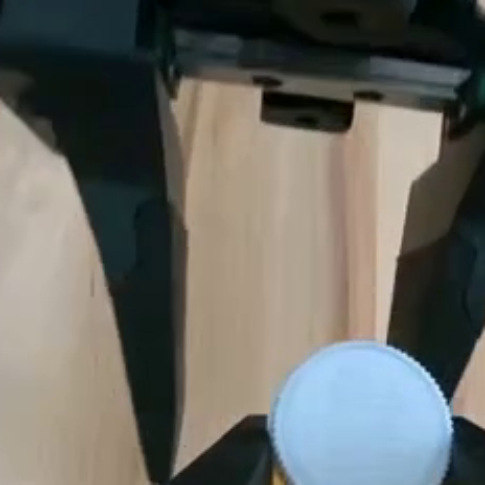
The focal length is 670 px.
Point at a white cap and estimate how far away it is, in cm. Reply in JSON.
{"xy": [360, 414], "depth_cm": 9.2}
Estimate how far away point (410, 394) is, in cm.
9.4
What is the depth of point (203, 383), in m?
0.270
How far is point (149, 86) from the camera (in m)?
0.103
